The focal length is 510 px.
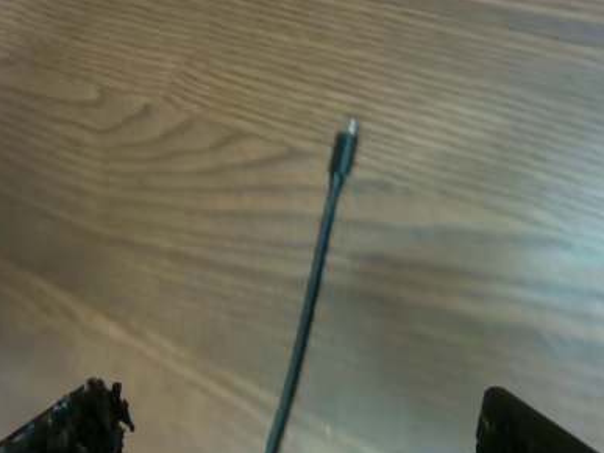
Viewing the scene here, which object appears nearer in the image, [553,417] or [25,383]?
[553,417]

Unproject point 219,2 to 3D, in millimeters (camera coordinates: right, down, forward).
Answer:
(-45, -123, 277)

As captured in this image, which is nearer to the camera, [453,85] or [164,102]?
[453,85]

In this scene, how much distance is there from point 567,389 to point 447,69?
0.491 ft

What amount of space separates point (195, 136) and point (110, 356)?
134mm

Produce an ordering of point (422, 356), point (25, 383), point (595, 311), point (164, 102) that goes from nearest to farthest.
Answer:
point (595, 311)
point (422, 356)
point (164, 102)
point (25, 383)

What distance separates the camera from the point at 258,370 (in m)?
0.257

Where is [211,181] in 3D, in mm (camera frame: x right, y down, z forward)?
(-49, -24, 273)

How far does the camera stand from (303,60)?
0.848ft

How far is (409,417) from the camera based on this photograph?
9.09 inches

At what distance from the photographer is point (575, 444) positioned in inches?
2.74

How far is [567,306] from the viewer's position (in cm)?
21.2

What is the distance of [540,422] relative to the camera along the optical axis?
0.076 meters

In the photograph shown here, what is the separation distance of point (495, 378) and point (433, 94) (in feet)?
0.430

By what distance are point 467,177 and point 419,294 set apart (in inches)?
2.27

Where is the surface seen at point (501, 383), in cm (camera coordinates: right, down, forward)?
(8.7, 6.8, 21.9)

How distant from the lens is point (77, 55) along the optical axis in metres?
0.309

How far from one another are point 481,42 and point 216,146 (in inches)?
5.55

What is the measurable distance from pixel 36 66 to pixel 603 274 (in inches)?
13.27

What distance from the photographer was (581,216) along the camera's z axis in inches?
8.33

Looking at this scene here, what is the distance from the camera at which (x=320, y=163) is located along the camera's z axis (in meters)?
0.252

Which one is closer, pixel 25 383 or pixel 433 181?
pixel 433 181

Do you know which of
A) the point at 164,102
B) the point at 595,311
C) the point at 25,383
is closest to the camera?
the point at 595,311
